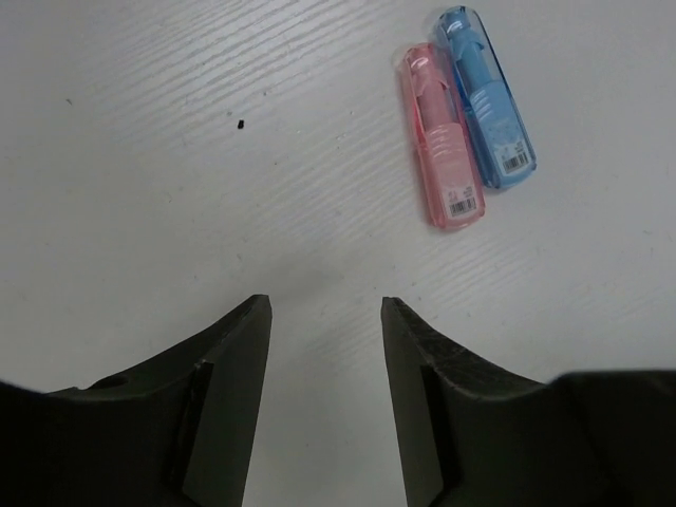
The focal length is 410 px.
Question: What is the depth value of point (92, 203)?
1) 1522 mm 2) 177 mm 3) 743 mm 4) 363 mm
Answer: 2

Question: Point (345, 262) is how far from the camera?
1) 203 mm 2) 373 mm
Answer: 1

Question: Please tell me the depth of point (524, 212) as seen from the camera.
1) 217 mm 2) 99 mm
Answer: 1

Question: What's the distance to point (433, 146) from the camera position?
1) 37 mm 2) 64 mm 3) 190 mm 4) 111 mm
Answer: 3

Question: What's the length of the vector from point (345, 262) to point (92, 203)?
1) 116 mm 2) 227 mm
Answer: 1

Question: Could you estimate how far point (99, 256) is from the camera?
1) 100 mm 2) 181 mm
Answer: 2

